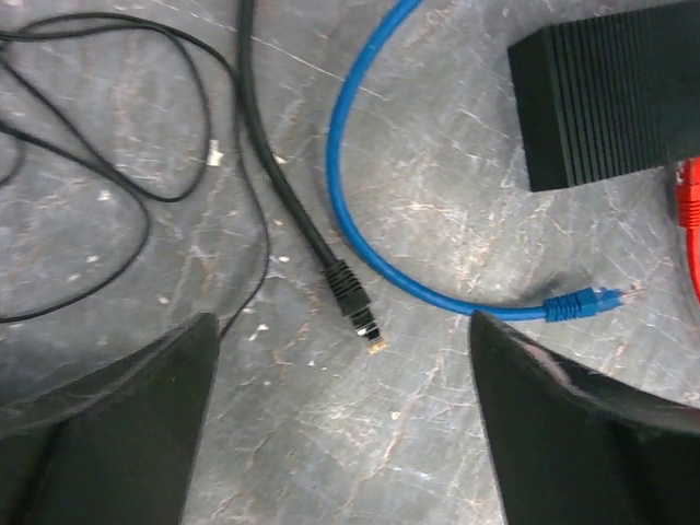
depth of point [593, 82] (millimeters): 192
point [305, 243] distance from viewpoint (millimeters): 206
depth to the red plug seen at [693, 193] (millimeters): 218
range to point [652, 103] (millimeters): 198
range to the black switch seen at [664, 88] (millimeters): 198
